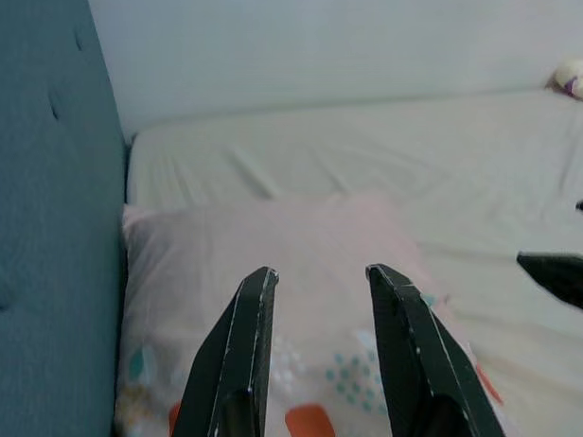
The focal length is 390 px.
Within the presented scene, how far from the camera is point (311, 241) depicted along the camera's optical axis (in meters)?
0.428

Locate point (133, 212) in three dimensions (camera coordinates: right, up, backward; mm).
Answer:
(-244, 9, -605)

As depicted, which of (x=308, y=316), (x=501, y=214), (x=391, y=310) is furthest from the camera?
(x=501, y=214)

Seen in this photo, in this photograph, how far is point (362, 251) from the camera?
429 millimetres

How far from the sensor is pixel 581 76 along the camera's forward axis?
1116 mm

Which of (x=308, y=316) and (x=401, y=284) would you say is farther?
(x=308, y=316)

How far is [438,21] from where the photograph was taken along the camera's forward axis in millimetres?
909

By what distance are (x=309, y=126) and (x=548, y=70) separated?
79.1cm

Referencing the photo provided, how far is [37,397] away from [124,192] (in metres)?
0.498

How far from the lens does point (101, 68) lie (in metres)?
0.684

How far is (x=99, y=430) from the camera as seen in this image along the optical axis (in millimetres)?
294

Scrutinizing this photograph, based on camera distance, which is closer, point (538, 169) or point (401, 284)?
point (401, 284)

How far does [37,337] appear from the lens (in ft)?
0.744

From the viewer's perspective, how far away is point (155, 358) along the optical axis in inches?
13.45

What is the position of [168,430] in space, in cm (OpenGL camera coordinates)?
(-9.2, -16.0, -29.2)

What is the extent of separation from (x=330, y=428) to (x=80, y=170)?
13.11 inches

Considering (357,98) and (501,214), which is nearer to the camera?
(501,214)

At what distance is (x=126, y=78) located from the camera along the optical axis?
30.98 inches

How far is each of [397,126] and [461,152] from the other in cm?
15.7

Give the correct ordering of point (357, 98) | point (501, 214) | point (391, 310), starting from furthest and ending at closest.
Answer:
point (357, 98)
point (501, 214)
point (391, 310)

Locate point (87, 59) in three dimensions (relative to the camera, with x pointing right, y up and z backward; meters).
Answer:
(-0.294, 0.230, -0.560)

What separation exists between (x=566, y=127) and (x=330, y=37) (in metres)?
0.641

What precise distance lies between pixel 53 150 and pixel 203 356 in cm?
31.1
